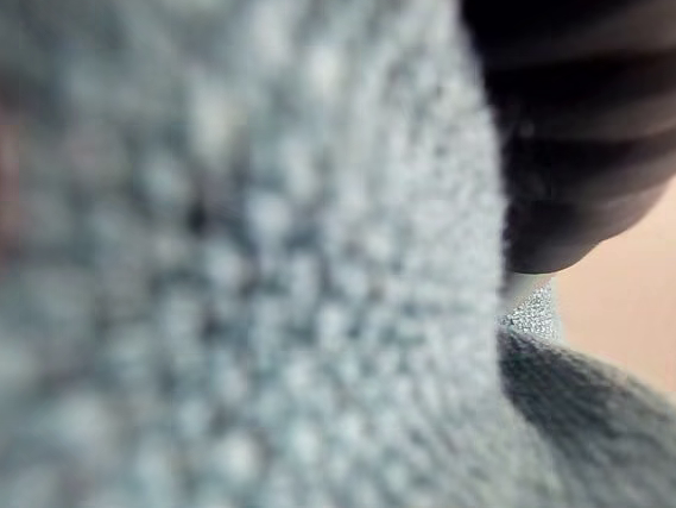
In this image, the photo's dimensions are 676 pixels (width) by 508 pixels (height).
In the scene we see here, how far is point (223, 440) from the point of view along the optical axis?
0.105 feet

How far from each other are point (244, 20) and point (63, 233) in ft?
0.097

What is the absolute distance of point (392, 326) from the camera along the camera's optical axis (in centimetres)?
2.6

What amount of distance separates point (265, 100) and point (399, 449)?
26 mm

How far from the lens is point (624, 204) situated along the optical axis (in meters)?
0.076

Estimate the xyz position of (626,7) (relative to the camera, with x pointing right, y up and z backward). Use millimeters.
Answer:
(40, 34, -52)

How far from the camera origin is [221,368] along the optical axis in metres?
0.035

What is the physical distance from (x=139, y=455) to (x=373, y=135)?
0.118 ft

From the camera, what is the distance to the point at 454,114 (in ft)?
0.118

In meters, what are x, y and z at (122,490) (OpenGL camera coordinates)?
(-0.020, -0.022, -0.032)

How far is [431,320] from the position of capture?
0.095ft

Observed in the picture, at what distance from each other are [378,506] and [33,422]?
0.035 meters

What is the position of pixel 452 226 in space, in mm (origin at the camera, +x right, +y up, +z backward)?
(11, 3, -35)

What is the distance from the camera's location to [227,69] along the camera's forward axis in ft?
0.106

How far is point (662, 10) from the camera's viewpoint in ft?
0.132

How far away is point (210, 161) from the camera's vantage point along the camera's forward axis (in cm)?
3.6

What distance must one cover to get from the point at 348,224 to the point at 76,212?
0.104ft
